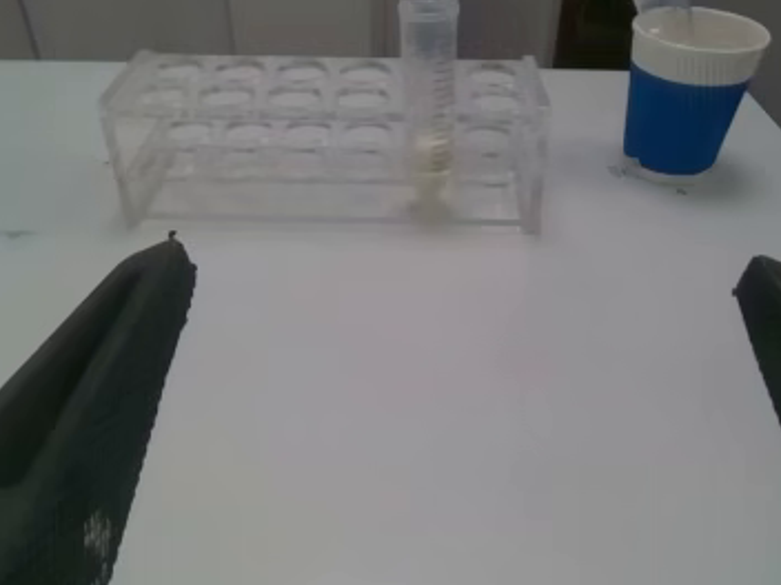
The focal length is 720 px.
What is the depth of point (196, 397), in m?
0.315
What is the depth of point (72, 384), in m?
0.092
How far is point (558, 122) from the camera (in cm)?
52.5
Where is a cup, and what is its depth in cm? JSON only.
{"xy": [700, 45], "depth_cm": 43.4}
